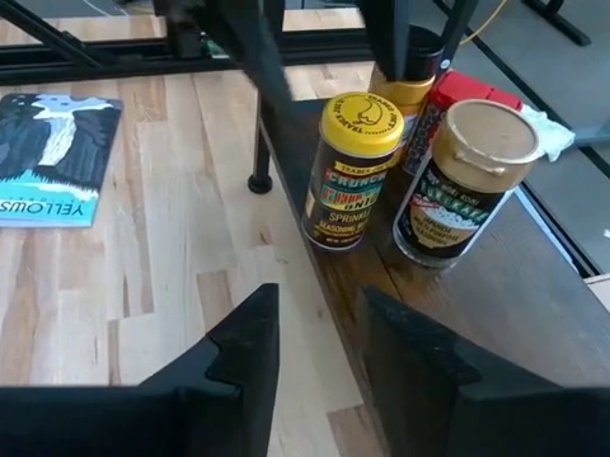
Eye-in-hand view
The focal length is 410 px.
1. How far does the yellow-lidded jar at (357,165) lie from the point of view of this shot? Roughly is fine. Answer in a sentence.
Relative to the camera, the yellow-lidded jar at (357,165) sits at a depth of 250 millimeters.
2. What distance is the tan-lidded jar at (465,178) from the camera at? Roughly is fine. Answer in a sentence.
Looking through the camera, the tan-lidded jar at (465,178) is about 247 millimeters away.
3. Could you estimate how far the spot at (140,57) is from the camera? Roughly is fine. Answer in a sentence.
From the viewpoint of this photo, the spot at (140,57) is 607 millimeters away.
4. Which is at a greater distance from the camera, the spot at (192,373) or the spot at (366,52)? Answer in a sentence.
Of the two, the spot at (192,373) and the spot at (366,52), the farther is the spot at (366,52).
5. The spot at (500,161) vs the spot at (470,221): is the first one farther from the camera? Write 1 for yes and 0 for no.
0
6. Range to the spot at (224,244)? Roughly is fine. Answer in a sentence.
The camera sees the spot at (224,244) at a depth of 441 millimeters.
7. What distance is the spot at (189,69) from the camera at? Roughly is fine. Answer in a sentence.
The spot at (189,69) has a depth from the camera of 621 millimeters.
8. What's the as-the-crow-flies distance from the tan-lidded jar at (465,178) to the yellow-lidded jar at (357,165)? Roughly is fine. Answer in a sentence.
Between the tan-lidded jar at (465,178) and the yellow-lidded jar at (357,165), the distance is 63 millimeters.
